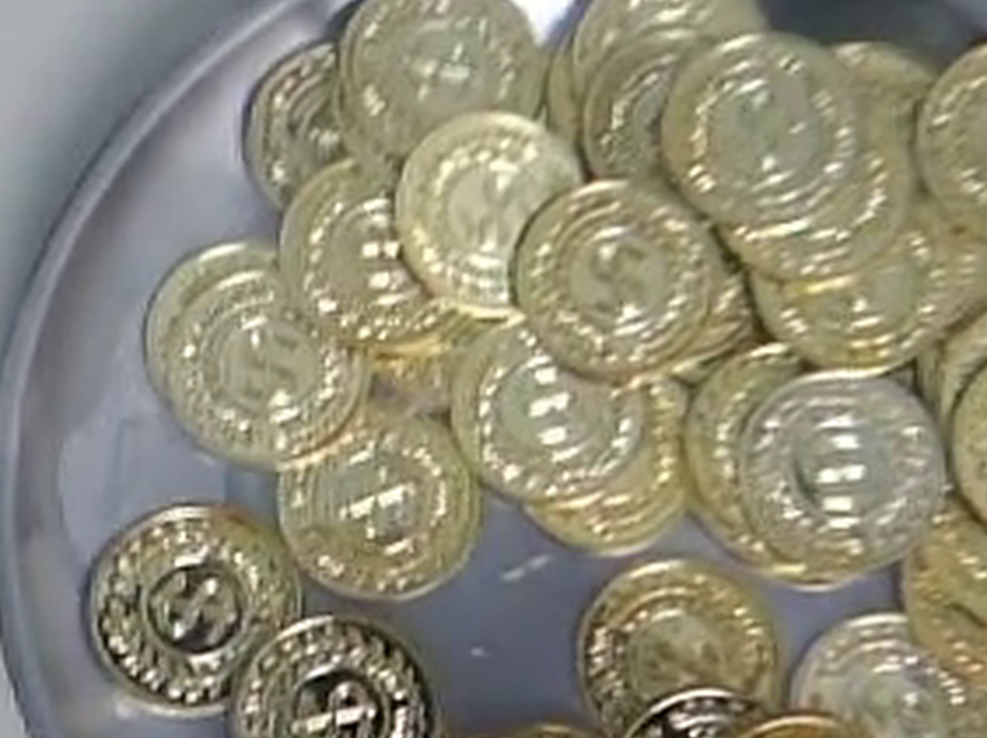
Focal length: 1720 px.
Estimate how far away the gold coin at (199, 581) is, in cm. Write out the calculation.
True span: about 3.3 cm
Edges: (121, 680), (250, 518)
Span in pixels = sqrt((250 - 121)^2 + (680 - 518)^2) = 207 px
Distance = focal length * true span / span in pixels = 1720 * 3.3 / 207 = 27.4 cm
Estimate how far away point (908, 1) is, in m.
0.290
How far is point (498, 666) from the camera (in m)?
0.285
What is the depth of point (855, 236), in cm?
28.2
